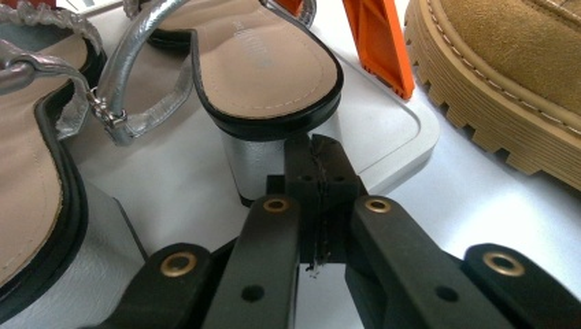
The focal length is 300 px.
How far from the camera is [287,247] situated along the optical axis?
0.200ft

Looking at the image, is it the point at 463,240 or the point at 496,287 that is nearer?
the point at 496,287

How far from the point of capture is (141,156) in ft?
0.508

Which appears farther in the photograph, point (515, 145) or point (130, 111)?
point (130, 111)

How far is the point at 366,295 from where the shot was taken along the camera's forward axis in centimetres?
7.3

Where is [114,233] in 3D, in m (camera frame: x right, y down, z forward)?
(-0.064, 0.026, 0.108)

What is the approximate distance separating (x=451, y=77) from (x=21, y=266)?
7.34 inches

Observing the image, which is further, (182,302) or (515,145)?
(515,145)

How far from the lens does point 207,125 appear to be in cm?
16.6

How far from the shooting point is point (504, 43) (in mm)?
131

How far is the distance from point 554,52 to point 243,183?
13.3 cm

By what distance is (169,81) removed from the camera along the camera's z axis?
0.619 ft

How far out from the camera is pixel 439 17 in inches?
6.47

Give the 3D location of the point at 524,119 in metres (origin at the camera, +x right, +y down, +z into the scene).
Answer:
(0.103, -0.019, 0.128)

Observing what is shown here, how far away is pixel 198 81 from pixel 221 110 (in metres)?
0.022

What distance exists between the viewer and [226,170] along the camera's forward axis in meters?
0.147

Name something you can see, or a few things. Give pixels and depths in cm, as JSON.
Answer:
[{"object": "sandal", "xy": [265, 76], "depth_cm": 10.4}]
